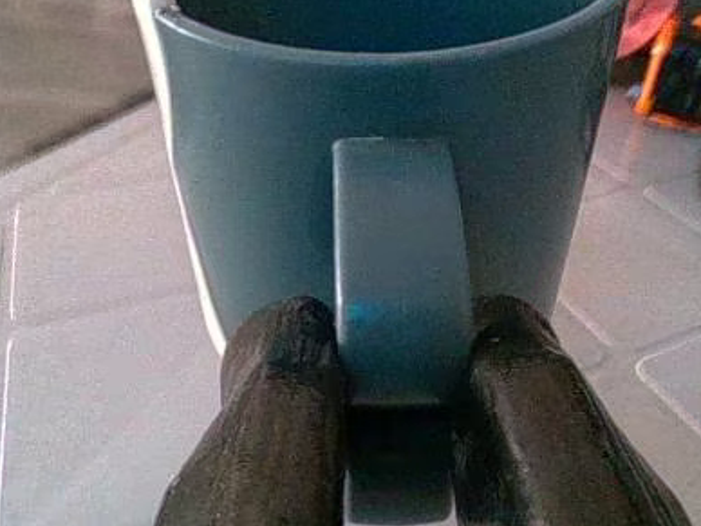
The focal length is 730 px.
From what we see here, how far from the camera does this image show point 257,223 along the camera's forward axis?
0.11 metres

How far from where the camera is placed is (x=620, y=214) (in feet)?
1.27

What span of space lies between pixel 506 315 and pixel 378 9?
107 millimetres

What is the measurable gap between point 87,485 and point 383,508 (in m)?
0.14

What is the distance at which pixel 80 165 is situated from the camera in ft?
1.29

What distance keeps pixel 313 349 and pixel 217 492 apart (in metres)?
0.02

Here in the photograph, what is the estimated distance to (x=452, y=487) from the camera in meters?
0.09

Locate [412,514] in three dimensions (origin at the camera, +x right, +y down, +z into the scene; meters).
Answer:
(0.008, 0.033, 0.096)

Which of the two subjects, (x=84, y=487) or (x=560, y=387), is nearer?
(x=560, y=387)

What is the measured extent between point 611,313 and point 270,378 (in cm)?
25.5

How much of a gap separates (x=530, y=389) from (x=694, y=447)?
7.75 inches

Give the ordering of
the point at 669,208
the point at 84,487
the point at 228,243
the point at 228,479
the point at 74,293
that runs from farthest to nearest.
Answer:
1. the point at 669,208
2. the point at 74,293
3. the point at 84,487
4. the point at 228,243
5. the point at 228,479

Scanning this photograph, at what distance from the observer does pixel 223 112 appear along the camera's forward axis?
0.10m

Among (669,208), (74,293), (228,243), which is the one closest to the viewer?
(228,243)

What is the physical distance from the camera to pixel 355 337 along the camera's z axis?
0.08m

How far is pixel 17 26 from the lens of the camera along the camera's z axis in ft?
2.01

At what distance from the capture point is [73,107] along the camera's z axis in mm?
461

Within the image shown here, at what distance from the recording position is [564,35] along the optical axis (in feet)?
0.32

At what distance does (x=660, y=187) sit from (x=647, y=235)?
0.07 m

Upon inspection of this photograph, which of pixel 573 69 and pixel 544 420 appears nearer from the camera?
pixel 544 420

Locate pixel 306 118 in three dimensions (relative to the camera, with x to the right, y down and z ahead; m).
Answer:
(-0.006, -0.019, 0.096)

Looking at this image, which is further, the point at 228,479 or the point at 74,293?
the point at 74,293

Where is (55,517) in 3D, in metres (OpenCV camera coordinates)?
(-0.079, 0.068, 0.191)
